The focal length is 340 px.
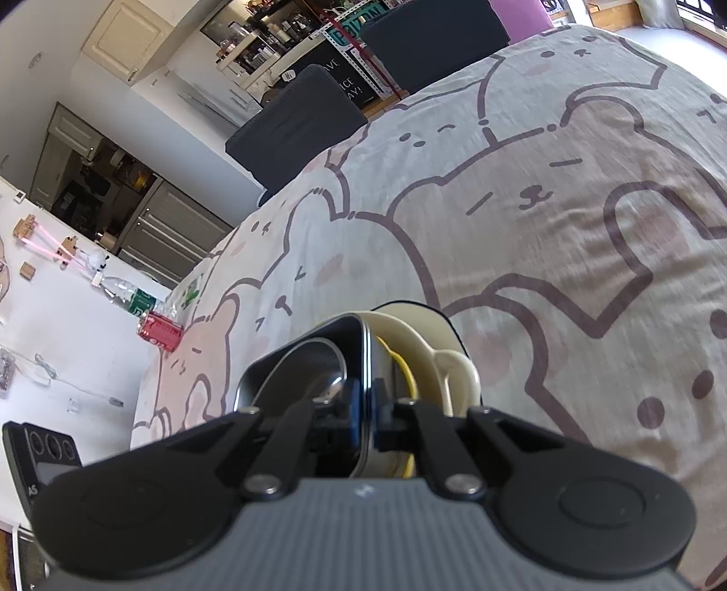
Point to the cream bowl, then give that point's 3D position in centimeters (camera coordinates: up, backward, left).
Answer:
(450,364), at (-3.2, -19.0, -5.0)

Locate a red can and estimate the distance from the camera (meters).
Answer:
[161,332], 0.612 meters

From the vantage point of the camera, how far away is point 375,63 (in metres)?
1.581

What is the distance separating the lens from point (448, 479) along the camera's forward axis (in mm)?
57

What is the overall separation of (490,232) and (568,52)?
36.5 cm

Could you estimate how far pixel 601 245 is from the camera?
0.707ft

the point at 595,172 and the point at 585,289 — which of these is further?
the point at 595,172

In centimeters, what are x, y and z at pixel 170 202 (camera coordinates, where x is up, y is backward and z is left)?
(82.0, -220.2, 148.5)

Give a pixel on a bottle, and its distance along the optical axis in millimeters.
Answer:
[127, 293], 631 millimeters

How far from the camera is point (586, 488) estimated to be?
4.7 centimetres

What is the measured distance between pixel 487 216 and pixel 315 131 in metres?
0.790

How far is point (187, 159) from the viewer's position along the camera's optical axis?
193.0 centimetres

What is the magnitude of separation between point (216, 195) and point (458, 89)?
7.264ft

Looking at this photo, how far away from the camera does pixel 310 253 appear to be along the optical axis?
1.516ft

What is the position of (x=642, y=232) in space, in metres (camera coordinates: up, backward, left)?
(0.061, -0.194, -0.220)

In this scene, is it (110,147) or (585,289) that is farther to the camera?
(110,147)

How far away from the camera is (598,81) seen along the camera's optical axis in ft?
0.890

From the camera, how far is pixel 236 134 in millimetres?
865

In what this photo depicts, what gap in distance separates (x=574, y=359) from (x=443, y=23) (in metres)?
0.965

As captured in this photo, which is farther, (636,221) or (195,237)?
(195,237)
